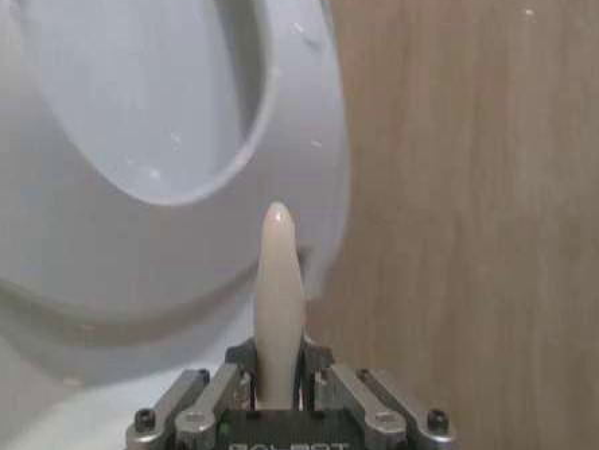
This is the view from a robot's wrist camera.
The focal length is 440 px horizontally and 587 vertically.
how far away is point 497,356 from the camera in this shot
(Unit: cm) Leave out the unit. 57.5
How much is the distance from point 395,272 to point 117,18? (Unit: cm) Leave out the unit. 48.3
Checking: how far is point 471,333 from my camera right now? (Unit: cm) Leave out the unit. 59.8
